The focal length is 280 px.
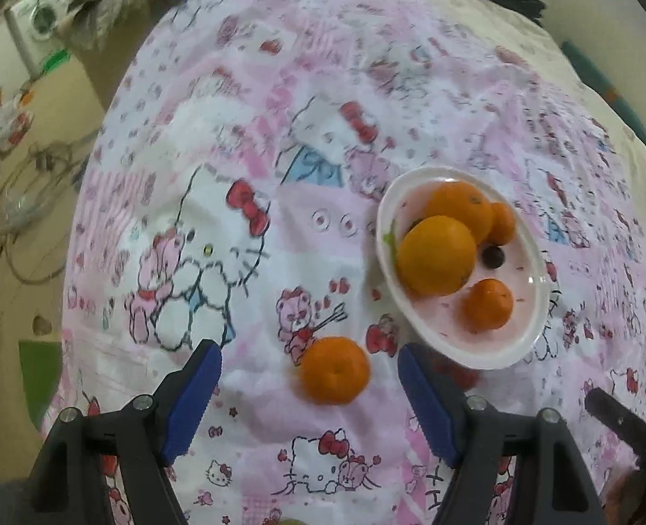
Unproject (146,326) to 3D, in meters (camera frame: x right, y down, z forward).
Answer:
(-0.113, 0.040, 0.153)

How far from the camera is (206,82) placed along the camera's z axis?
23.5cm

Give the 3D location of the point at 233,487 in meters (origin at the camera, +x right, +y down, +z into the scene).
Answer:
(-0.056, 0.144, 0.133)

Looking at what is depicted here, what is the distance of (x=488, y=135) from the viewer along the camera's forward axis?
30.8 centimetres

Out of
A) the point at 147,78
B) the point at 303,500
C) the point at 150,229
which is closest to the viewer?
the point at 303,500

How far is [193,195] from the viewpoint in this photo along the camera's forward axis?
18.9 cm

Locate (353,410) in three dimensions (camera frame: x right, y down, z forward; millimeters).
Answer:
(22, 103, 178)

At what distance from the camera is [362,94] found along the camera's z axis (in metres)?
0.297

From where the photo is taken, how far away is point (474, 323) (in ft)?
0.699

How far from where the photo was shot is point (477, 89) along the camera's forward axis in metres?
0.337

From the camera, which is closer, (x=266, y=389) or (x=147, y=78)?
(x=266, y=389)

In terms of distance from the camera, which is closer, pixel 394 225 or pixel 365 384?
pixel 365 384

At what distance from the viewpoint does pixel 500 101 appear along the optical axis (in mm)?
328

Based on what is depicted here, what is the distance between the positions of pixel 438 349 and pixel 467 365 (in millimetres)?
30

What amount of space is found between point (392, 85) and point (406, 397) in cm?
36.9

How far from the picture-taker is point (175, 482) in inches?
4.74

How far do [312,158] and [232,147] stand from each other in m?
0.069

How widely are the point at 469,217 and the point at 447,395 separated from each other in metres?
0.178

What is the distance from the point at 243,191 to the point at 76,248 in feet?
0.573

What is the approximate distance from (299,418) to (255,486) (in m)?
0.058

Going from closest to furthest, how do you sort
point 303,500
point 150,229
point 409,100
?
point 303,500 < point 150,229 < point 409,100

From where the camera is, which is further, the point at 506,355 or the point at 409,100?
the point at 409,100

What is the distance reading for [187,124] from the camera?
0.701ft
